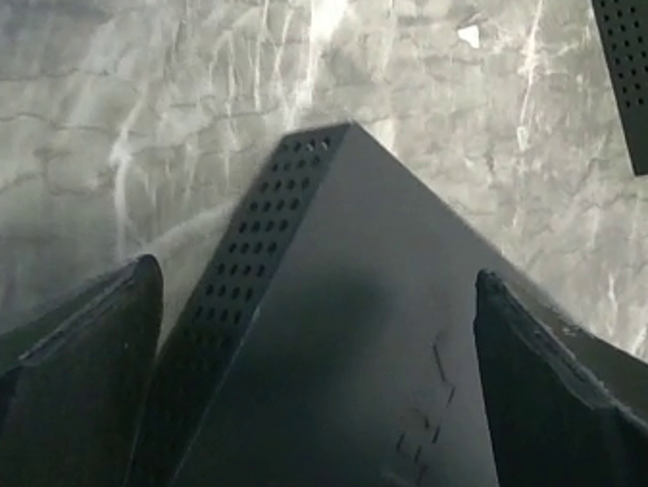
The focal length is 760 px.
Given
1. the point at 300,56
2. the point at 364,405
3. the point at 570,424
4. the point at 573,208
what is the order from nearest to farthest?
the point at 570,424, the point at 364,405, the point at 300,56, the point at 573,208

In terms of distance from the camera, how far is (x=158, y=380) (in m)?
0.150

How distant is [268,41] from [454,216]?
60mm

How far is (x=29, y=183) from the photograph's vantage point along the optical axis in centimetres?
14.3

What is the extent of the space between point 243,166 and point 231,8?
36 mm

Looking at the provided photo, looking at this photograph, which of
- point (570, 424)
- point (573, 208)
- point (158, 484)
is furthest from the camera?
point (573, 208)

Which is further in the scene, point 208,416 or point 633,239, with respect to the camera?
point 633,239

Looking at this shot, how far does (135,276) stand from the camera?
0.457ft

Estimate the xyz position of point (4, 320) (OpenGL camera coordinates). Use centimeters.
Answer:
(-5.8, -1.4, -14.0)

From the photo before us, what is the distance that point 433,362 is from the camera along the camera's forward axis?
0.167m

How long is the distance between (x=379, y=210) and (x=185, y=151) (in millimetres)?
44

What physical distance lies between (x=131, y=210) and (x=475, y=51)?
4.47 inches

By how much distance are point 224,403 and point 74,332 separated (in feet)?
0.120

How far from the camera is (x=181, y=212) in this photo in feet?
0.526

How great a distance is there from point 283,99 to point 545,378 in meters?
0.100

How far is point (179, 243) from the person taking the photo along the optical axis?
16.0 cm

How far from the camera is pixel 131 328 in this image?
0.135m

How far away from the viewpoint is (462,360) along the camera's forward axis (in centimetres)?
17.3

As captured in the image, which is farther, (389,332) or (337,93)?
(337,93)

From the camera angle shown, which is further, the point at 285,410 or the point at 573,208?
the point at 573,208

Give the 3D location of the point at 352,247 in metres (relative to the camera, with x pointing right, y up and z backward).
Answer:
(0.006, -0.001, -0.156)

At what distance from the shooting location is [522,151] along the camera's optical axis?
22.4cm

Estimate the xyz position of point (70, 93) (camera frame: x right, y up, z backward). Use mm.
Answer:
(-50, 30, -148)
